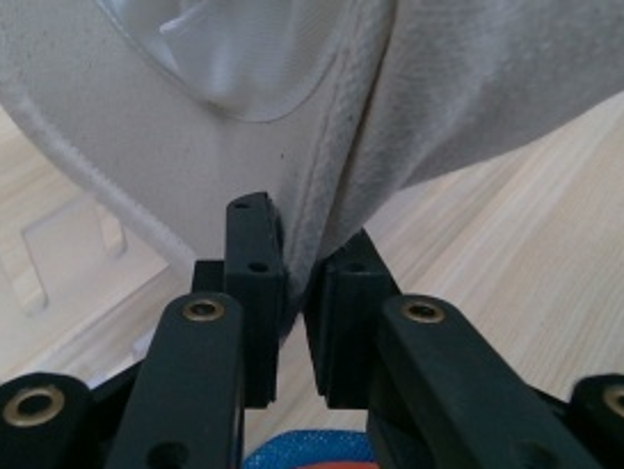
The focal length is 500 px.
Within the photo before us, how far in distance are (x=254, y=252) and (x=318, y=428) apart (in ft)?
0.361

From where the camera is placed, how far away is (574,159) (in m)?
0.320

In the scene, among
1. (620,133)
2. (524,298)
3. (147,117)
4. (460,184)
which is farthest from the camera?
(620,133)

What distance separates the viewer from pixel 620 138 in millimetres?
337

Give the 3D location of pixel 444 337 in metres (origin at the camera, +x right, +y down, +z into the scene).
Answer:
(0.018, 0.015, 0.073)

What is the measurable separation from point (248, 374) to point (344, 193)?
0.115ft

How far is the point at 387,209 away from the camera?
27.4cm

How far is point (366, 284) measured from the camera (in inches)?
3.31

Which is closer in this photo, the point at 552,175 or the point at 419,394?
the point at 419,394

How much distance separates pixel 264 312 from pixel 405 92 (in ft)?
0.134

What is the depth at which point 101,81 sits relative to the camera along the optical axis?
0.515 feet

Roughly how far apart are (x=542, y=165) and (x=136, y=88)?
247mm

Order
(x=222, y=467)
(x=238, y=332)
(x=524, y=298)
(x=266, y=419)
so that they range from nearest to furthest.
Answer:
(x=222, y=467) < (x=238, y=332) < (x=266, y=419) < (x=524, y=298)

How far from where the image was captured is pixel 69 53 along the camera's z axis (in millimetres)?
155

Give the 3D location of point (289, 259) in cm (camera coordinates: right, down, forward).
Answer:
(-0.4, 0.5, 9.0)

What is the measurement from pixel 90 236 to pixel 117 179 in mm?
30

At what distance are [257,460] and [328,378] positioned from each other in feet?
0.300

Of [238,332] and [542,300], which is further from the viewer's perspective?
[542,300]

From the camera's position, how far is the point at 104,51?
6.05 inches

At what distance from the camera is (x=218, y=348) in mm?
66

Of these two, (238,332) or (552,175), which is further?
(552,175)

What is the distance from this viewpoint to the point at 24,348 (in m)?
0.188

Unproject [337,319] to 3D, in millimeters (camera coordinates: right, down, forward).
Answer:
(4, 14, 85)
